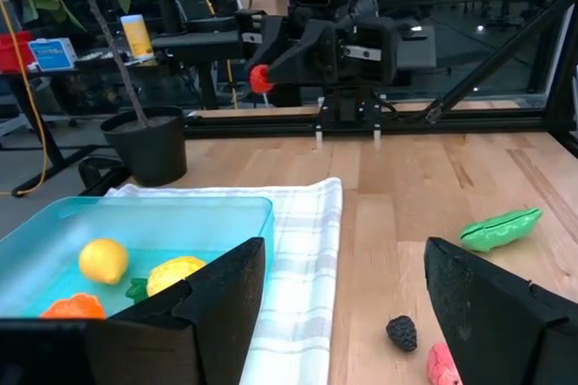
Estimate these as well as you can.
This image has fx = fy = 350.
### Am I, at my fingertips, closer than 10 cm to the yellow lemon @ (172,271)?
No.

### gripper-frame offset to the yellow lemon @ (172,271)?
Left by 13.5 cm, down by 11.1 cm, forward by 16.5 cm.

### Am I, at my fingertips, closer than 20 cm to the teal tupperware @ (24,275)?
No.

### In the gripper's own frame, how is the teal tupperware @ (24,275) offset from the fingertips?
Left by 30.9 cm, down by 14.3 cm, forward by 20.6 cm.

